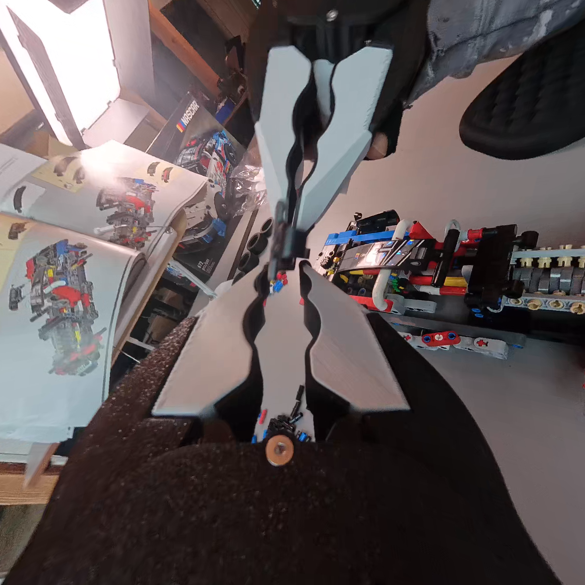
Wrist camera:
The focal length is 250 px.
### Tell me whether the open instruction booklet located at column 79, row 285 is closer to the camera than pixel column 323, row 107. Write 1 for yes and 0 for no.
0

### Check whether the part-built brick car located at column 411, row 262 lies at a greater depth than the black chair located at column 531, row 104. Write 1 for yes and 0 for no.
0

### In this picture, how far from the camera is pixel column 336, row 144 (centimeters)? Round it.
12 centimeters.

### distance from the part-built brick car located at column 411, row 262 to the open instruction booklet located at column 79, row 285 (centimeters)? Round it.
36 centimeters.

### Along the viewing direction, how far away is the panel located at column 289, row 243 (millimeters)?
125 millimeters.

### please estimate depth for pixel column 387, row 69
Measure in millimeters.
118 millimeters.

